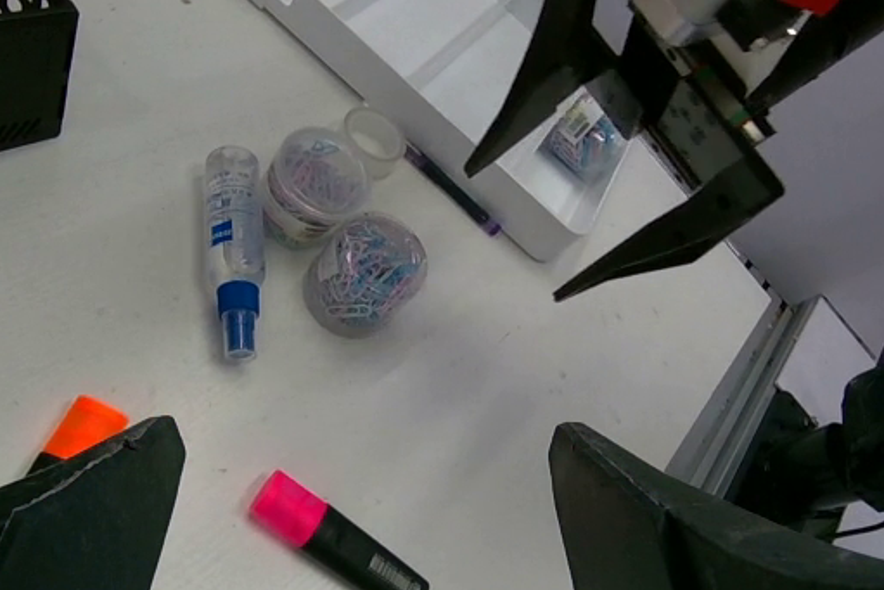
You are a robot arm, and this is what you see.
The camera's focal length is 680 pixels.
Question: If this photo were printed on thin paper and viewed through the back against a light, would the orange highlighter @ (90, 423) appear to the left or right of the blue-capped bottle @ (232, 206)?
A) left B) right
Answer: B) right

Question: Does nudging the orange highlighter @ (90, 423) on its right side, as the camera sees it, move it closer or farther, relative to the pink highlighter @ (301, 518)?
A) farther B) closer
Answer: A) farther

Question: If the picture stays fixed, which way must the frame move to put the pink highlighter @ (301, 518) in the centre, left or right?
A) right B) left
Answer: B) left

Question: A gripper heading camera-right to come level with the blue-capped bottle @ (232, 206) halts here. Which error is this, overshot or stopped short?
A) overshot B) stopped short
Answer: A) overshot

Question: In a y-up frame laid over the photo, is the y component of the offset vector from the blue-capped bottle @ (232, 206) toward the pink highlighter @ (301, 518) negative or positive?
A) positive B) negative
Answer: B) negative

